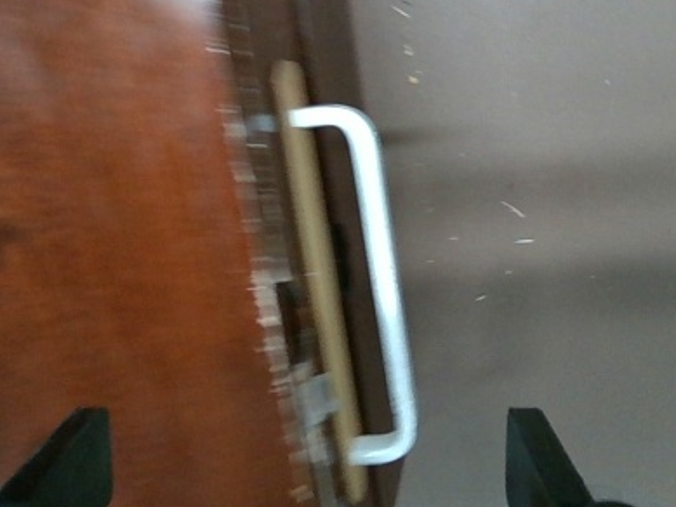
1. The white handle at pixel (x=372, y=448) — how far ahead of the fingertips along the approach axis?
Something like 13.7 centimeters.
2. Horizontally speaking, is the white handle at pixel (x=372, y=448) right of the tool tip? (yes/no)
yes
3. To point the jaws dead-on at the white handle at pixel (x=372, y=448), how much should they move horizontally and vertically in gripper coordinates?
Shift 1.9 centimeters to the right and 7.4 centimeters down.
